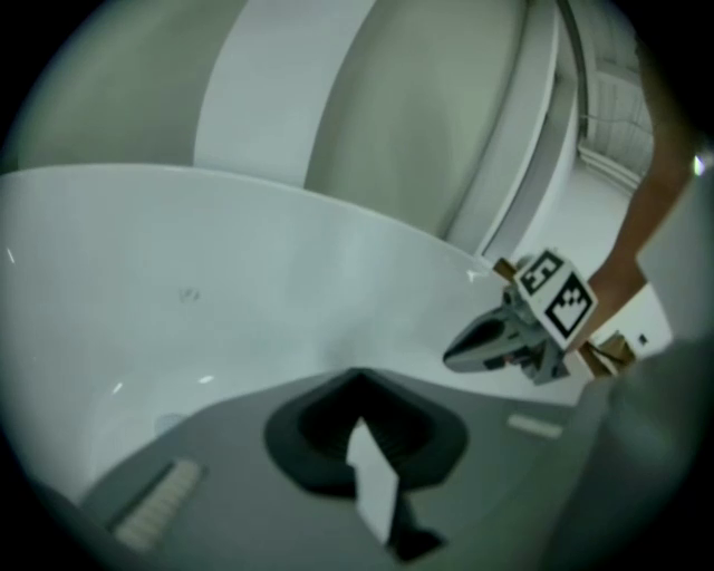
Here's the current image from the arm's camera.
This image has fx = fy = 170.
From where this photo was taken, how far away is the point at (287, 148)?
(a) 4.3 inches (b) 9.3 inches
b
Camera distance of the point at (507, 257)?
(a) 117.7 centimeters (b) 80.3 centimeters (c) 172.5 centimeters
a
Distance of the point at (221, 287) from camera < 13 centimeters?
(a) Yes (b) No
b
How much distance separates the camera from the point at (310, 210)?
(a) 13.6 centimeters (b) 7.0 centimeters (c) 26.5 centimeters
c
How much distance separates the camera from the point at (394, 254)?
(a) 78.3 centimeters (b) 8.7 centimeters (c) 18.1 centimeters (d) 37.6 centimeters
d
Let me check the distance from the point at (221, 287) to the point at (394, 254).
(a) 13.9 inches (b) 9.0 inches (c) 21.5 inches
a
